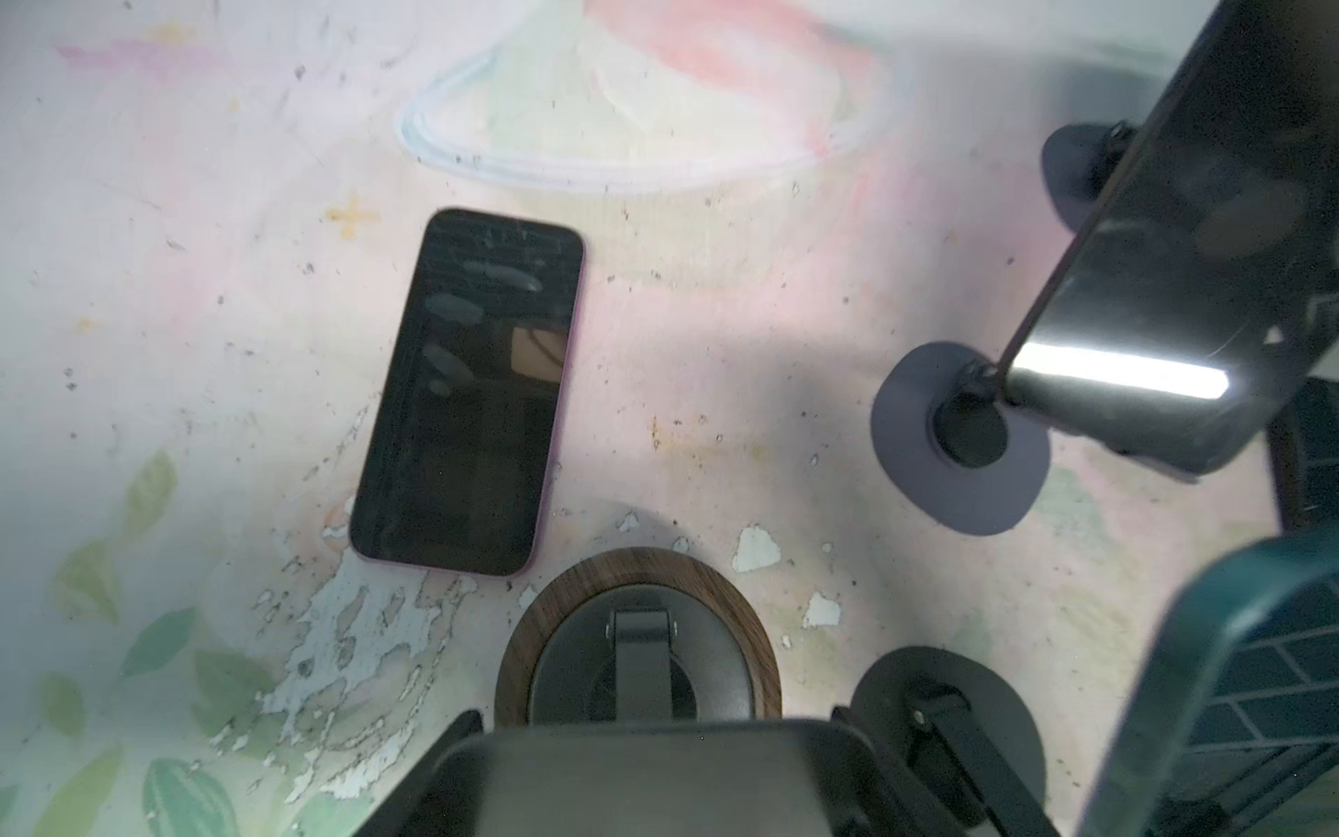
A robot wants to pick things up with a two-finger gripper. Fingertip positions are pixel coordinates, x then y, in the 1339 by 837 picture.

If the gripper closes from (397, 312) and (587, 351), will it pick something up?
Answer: Yes

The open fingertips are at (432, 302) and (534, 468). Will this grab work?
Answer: No

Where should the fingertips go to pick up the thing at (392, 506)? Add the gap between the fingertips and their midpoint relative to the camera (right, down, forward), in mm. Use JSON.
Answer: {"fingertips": [[375, 369], [584, 400]], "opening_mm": 90, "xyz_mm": [-74, -29, 204]}

